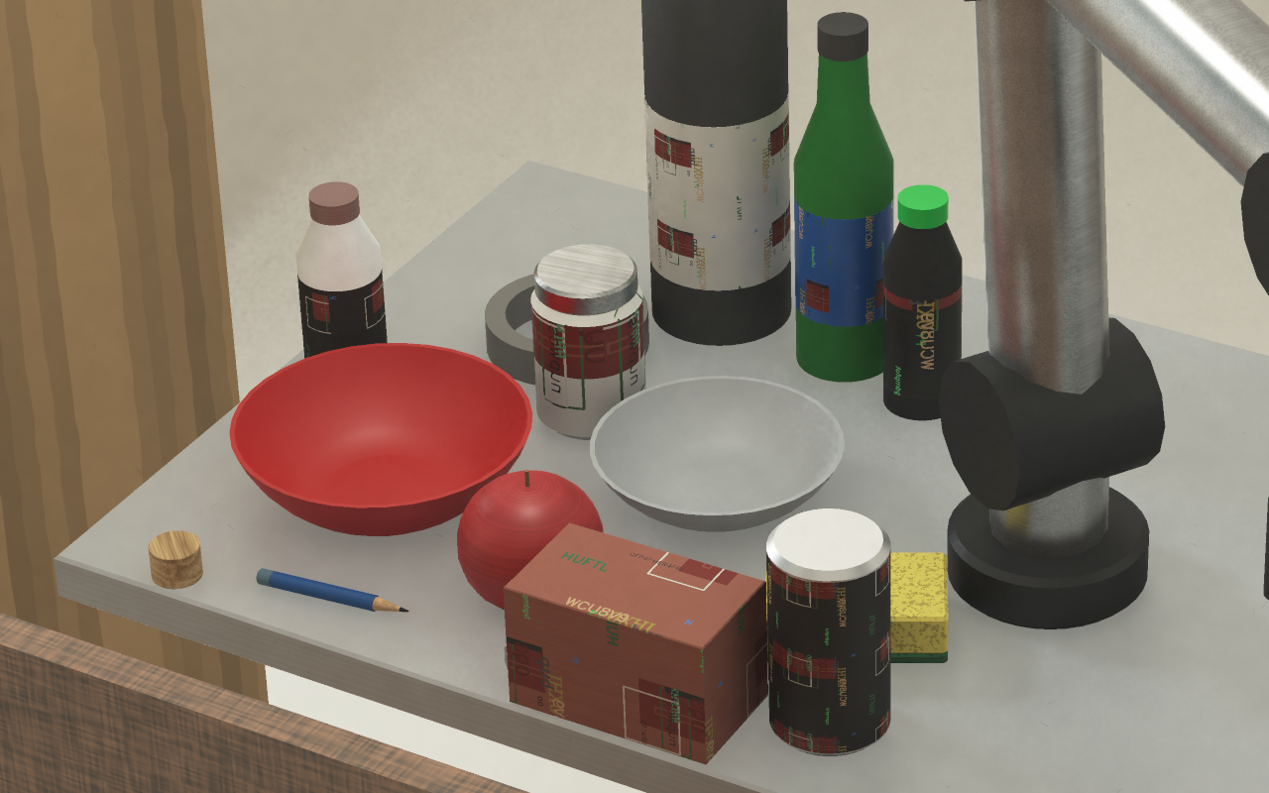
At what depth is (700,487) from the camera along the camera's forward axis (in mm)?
2538

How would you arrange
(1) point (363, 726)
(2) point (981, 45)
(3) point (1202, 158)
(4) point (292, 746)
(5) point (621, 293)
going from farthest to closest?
(3) point (1202, 158), (1) point (363, 726), (5) point (621, 293), (2) point (981, 45), (4) point (292, 746)

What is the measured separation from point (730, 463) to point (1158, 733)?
1.154ft

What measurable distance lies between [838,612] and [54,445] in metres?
0.87

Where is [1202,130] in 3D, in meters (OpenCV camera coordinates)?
(0.278, -0.130, 2.108)

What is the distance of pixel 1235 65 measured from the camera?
2.10 m

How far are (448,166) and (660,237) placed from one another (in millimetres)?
1672

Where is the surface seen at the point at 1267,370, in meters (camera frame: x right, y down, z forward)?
(0.387, -0.016, 2.634)

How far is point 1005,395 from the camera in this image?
7.701ft

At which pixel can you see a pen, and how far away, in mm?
[325, 591], 2453 mm

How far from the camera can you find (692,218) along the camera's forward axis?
2.63 metres

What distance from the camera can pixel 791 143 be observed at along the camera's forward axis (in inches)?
170.45

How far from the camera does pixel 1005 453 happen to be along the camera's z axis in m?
2.36

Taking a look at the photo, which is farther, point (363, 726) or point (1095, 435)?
point (363, 726)

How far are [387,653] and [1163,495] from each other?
0.47m

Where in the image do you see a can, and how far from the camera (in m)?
[829, 631], 2.272 m

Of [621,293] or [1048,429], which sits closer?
[1048,429]

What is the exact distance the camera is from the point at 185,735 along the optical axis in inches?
75.75

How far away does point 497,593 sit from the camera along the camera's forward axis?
7.906 feet
